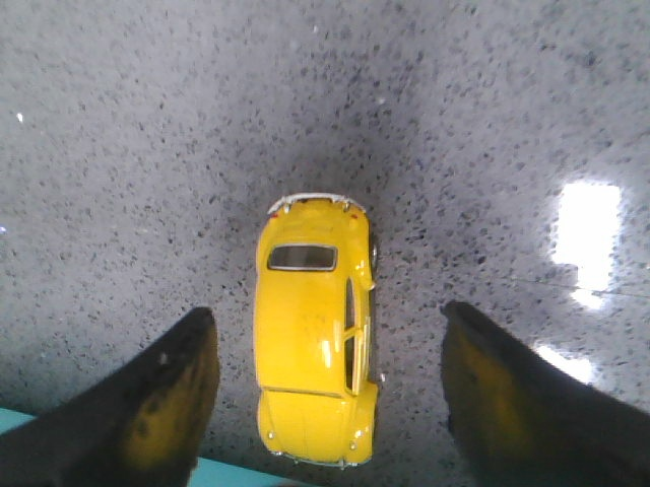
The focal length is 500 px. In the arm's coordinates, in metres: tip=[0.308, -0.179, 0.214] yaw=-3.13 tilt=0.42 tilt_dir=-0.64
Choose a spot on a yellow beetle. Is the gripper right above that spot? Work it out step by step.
Yellow beetle: at (317, 254)
Spot straight below the gripper: (394, 286)
Error right in the picture ≈ -0.022 m
Error up in the picture ≈ 0.016 m
Picture right, in the arm's axes = (cos(yaw), sin(yaw)) = (cos(-3.13), sin(-3.13)) = (-1.000, -0.012)
Picture up, in the arm's axes = (-sin(yaw), cos(yaw)) = (0.012, -1.000)
Move = error right · picture right + error up · picture up = -0.022 · (-1.000, -0.012) + 0.016 · (0.012, -1.000) = (0.022, -0.016) m
Goal = tip + move = (0.308, -0.179) + (0.022, -0.016) = (0.330, -0.195) m
Length of the move = √(0.022² + (-0.016)²) = 0.027 m
Lined up (within 0.02 m)? 0.027 ≥ 0.02, so no
